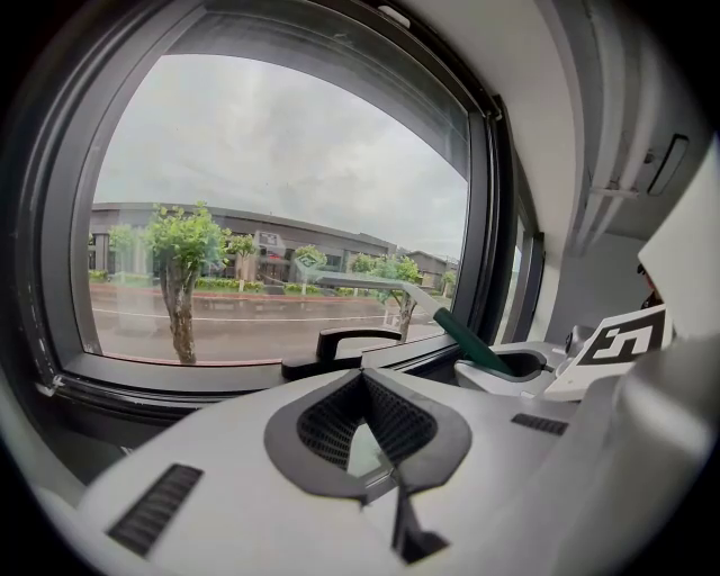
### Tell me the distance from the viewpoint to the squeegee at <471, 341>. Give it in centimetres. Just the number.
16.2

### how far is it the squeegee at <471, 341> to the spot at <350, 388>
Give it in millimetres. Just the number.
148

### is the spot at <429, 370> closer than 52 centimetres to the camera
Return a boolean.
true

